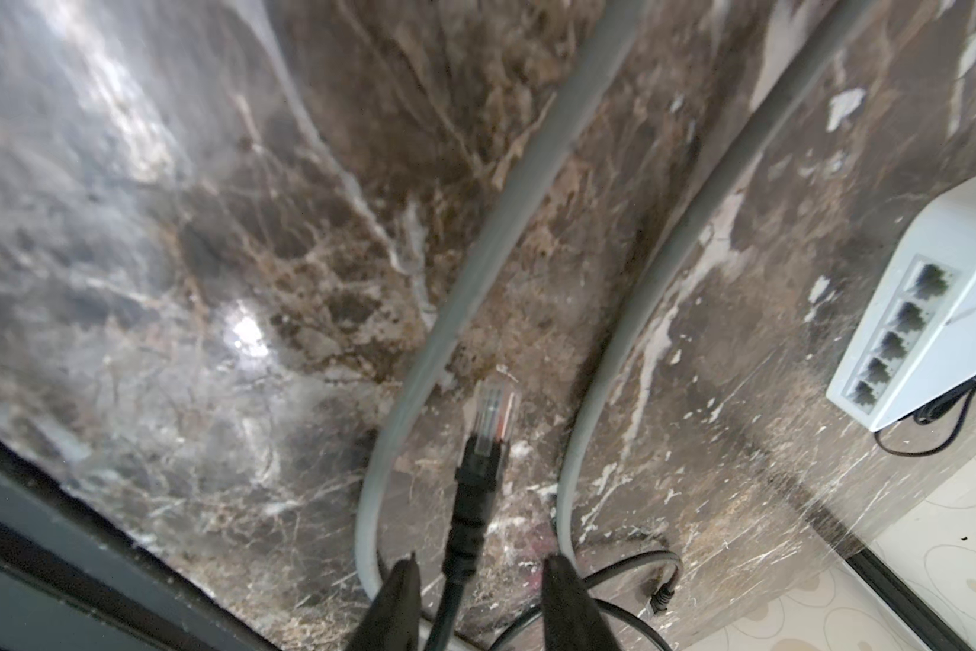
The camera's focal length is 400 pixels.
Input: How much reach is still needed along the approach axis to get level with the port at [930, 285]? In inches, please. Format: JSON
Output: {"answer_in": 3}
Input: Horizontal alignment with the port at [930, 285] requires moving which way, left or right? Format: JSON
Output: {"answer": "right"}
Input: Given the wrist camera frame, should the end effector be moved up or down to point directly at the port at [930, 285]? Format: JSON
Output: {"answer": "up"}
